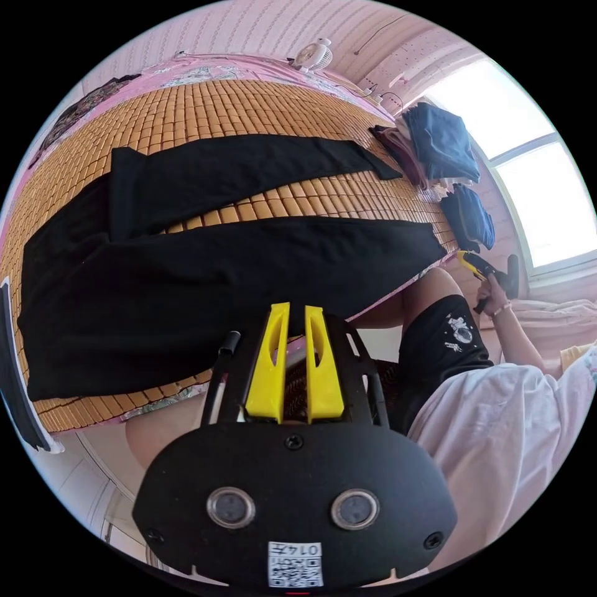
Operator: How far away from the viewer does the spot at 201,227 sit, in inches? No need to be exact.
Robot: About 7 in from the camera.
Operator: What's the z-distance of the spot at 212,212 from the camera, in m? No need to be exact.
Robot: That's 0.19 m.
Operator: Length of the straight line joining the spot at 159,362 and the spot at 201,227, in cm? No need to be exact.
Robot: Somewhere around 15 cm.
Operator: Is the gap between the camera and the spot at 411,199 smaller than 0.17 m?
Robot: nope
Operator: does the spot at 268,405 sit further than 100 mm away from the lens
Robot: nope
